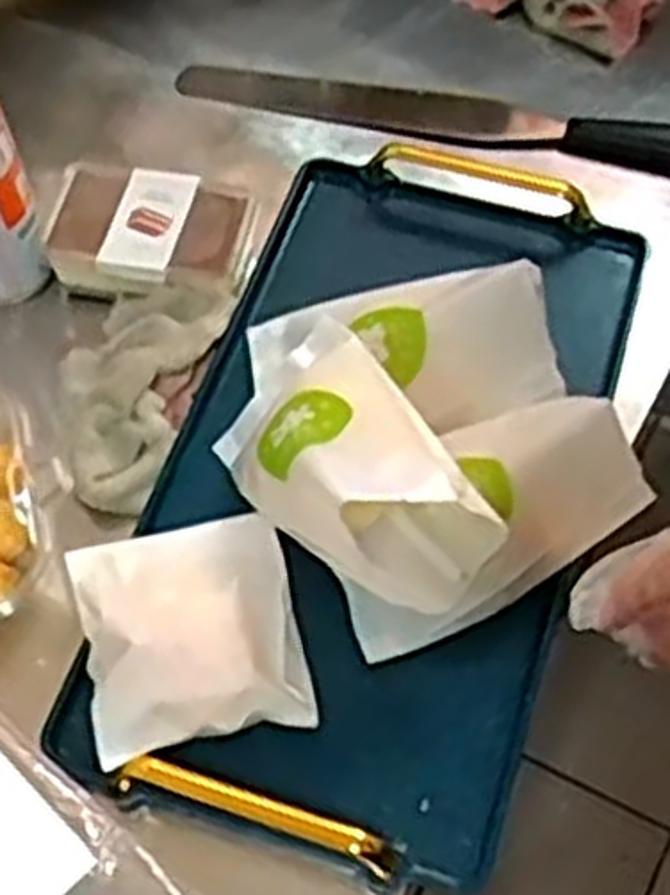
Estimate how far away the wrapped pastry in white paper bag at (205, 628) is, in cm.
59.1
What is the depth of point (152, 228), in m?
0.696
